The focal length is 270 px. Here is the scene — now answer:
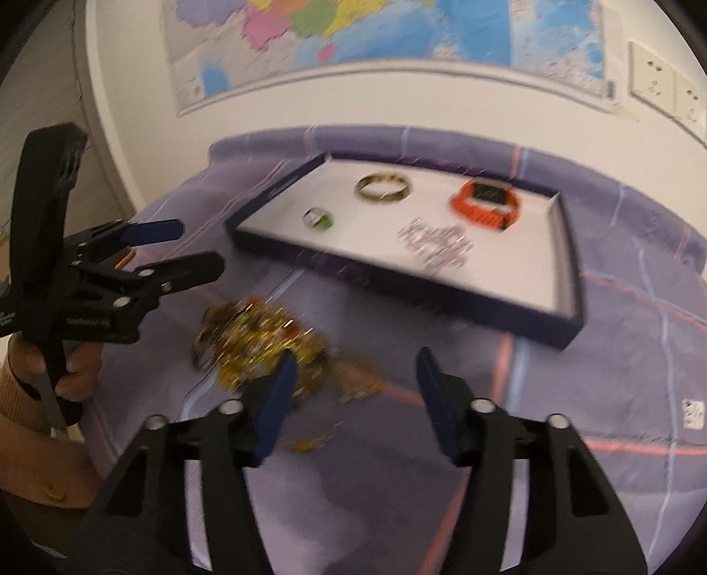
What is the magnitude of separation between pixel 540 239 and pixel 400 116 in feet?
0.901

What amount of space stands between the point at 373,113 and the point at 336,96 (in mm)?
71

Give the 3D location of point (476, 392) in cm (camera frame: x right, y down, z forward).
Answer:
(6.7, 6.0, 13.3)

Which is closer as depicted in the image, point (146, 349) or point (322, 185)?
point (146, 349)

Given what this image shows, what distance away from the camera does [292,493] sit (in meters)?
0.105

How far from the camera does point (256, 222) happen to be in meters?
0.264

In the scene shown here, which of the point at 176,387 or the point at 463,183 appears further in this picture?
the point at 463,183

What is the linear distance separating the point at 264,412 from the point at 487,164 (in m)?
0.381

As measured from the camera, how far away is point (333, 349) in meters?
0.166

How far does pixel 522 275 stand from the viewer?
18.8cm

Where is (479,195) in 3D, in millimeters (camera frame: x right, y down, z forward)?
(132, -96, 258)

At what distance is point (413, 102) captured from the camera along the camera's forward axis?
12.91 inches

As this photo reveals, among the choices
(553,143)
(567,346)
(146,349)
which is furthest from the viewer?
(553,143)

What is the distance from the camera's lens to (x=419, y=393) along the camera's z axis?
0.456 feet

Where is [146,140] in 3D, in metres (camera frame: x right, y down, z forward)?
(-0.819, -0.562, 0.707)

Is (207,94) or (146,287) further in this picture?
(207,94)

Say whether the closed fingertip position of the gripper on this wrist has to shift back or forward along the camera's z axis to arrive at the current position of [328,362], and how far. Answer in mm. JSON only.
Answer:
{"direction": "forward", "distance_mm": 29}

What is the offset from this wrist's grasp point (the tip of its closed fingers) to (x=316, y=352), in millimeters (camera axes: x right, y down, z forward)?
(-25, 4, 30)

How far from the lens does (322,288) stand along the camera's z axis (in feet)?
0.667

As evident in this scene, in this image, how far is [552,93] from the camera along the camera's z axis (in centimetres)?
21.6

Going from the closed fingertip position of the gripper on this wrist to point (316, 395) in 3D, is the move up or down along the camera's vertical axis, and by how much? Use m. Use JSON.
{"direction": "down", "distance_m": 0.026}

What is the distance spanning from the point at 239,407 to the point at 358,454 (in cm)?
7.7

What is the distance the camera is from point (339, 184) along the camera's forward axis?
319mm

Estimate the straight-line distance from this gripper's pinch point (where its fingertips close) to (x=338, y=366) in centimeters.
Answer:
3.2

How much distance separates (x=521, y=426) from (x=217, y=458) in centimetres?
8.8

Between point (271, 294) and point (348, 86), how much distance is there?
0.359m

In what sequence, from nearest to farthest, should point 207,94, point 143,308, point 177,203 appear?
point 143,308
point 177,203
point 207,94
